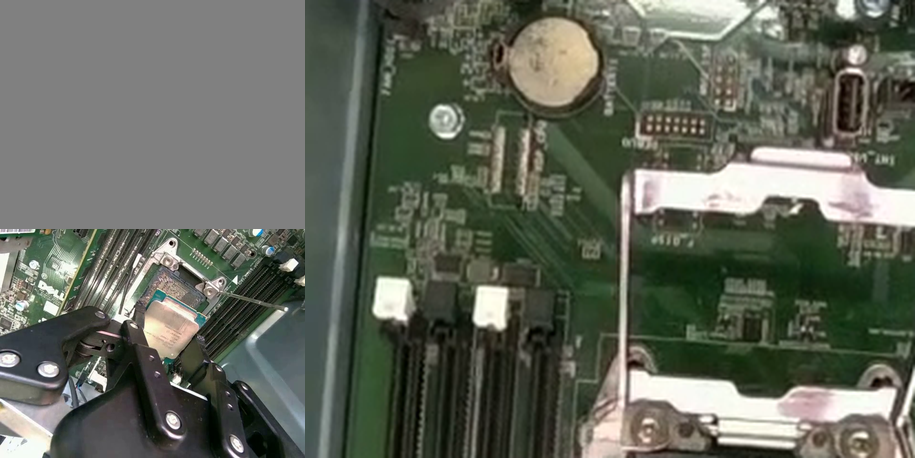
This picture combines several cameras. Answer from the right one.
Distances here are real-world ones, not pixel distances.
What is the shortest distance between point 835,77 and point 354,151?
106mm

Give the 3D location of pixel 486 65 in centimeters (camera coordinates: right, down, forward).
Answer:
(-2.8, -3.7, 20.4)

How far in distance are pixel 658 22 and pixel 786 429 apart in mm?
95

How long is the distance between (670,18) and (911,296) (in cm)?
8.4

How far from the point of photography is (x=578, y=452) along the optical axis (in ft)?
0.644

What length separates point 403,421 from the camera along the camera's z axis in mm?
197

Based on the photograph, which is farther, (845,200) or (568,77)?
(568,77)

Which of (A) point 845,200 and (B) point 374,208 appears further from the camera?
(B) point 374,208

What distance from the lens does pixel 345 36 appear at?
0.193m

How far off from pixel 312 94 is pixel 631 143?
0.219 ft

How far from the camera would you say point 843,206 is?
6.00 inches

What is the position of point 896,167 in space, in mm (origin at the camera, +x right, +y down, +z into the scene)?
(65, -14, 196)

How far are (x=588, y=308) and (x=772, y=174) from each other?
0.066 m

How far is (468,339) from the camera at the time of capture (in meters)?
0.196

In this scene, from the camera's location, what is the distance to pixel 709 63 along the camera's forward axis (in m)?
0.200

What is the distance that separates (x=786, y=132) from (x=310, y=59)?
0.101 m

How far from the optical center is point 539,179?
0.663 ft

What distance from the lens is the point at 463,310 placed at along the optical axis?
0.192m

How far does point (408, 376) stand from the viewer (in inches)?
7.77

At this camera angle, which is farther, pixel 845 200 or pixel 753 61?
pixel 753 61

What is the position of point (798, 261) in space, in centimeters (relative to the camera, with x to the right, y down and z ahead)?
(4.3, 0.7, 19.6)
